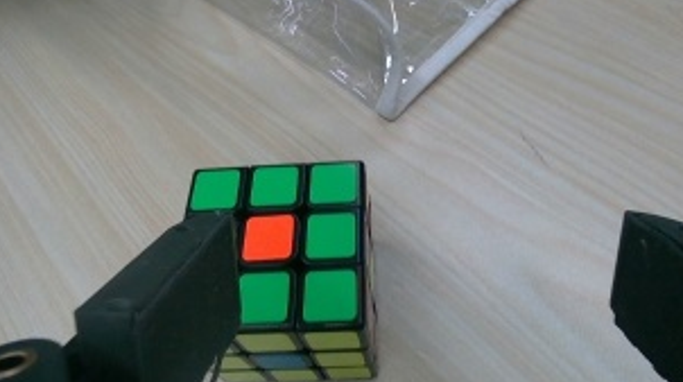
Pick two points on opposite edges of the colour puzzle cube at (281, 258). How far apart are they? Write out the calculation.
Physical size ≈ 7.3 cm
Endpoints: (277, 165), (287, 381)
Size in pixels = √((287 − 277)² + (381 − 165)²) = 216 px
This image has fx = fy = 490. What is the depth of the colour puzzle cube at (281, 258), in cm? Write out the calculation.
Distance = focal length × physical size / size in pixels = 490 × 7.3 / 216 = 16.6 cm
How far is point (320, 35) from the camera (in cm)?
27.9
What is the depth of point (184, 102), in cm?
25.9
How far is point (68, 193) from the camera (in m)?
0.230
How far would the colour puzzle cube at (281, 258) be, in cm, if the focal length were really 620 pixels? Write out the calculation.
Distance = focal length × physical size / size in pixels = 620 × 7.3 / 216 = 21.0 cm
